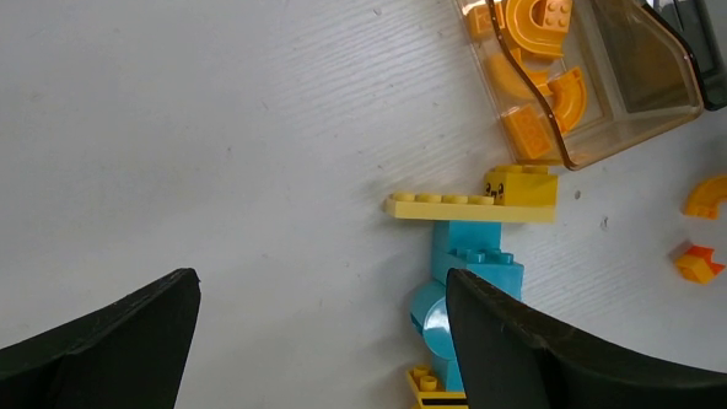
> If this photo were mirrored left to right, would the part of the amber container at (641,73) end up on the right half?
no
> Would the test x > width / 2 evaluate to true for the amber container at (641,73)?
yes
